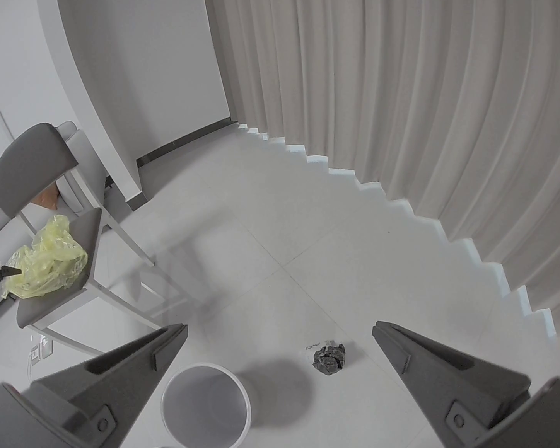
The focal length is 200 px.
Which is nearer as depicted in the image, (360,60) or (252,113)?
(360,60)

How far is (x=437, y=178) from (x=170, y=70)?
214.6 centimetres

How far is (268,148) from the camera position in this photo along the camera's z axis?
5.163 feet

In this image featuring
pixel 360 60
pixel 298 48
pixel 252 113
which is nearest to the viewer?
pixel 360 60

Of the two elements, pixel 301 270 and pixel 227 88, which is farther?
pixel 227 88

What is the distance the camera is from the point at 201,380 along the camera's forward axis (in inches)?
18.36

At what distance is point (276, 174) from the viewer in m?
1.300

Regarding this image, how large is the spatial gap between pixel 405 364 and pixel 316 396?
652 mm

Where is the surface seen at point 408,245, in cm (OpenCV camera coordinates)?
(58.9, 9.6, 81.6)

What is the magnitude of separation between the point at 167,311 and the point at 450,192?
1.340 meters

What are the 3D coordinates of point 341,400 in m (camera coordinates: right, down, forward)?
(0.193, 0.546, 0.476)

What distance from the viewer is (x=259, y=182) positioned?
1265 mm

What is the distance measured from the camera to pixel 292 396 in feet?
1.651

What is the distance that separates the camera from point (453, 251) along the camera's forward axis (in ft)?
2.481

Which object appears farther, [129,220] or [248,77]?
[248,77]

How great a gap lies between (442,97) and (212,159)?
1560 mm

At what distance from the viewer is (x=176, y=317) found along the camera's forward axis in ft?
2.362

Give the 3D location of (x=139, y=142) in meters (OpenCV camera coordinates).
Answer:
(-1.350, -0.788, 1.605)

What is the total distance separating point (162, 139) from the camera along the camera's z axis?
1.727m

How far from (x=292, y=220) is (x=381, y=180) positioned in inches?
22.13

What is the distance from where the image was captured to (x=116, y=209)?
4.283 feet

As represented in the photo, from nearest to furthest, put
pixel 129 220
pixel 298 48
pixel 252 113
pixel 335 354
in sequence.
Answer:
1. pixel 335 354
2. pixel 298 48
3. pixel 129 220
4. pixel 252 113

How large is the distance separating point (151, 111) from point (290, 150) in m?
1.351
